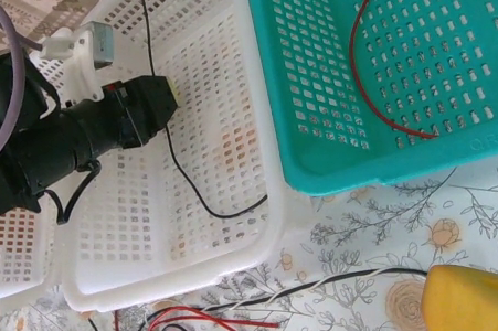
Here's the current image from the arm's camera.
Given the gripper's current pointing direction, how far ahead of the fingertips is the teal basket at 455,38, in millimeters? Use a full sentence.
Moving straight along its axis, the tool tip reaches the level of the teal basket at 455,38 after 251 mm.
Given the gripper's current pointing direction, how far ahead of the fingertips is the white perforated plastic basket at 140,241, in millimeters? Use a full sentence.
Moving straight along its axis, the tool tip reaches the level of the white perforated plastic basket at 140,241 after 305 mm.
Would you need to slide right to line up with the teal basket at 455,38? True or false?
true
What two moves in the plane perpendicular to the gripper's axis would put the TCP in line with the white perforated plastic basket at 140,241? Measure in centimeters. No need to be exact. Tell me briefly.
Go 7 cm to the left and 24 cm down.
